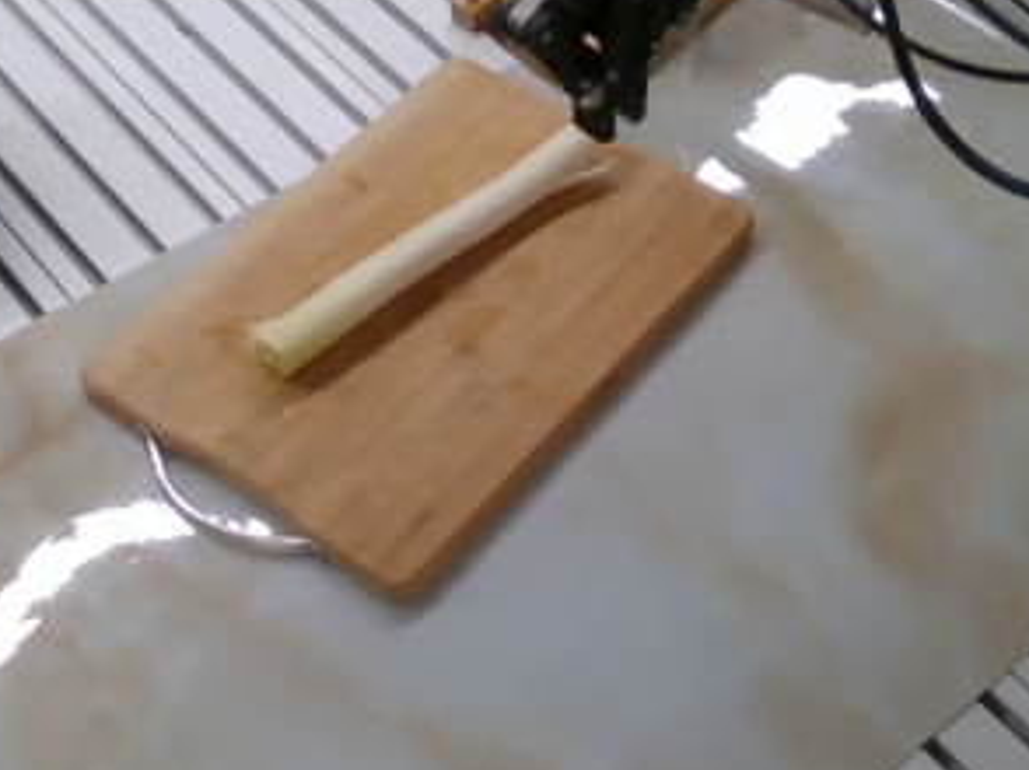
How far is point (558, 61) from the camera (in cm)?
67.2
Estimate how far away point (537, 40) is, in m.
0.65
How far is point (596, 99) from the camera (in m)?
0.72
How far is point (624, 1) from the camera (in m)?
0.67
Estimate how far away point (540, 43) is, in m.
0.66
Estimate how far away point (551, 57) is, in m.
0.67
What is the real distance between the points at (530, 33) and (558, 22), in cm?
1.5
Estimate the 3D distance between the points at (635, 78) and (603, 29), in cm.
4.9
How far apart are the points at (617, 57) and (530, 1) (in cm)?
6.5
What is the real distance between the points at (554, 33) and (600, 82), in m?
0.06
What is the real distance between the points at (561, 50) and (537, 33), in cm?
2.1
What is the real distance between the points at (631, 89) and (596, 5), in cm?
7.0
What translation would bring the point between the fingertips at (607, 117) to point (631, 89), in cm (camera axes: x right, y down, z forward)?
1.1, -1.0, -1.5
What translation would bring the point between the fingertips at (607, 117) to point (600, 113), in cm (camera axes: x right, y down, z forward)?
-0.4, 0.2, -2.1
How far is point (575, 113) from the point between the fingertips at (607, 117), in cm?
2.2
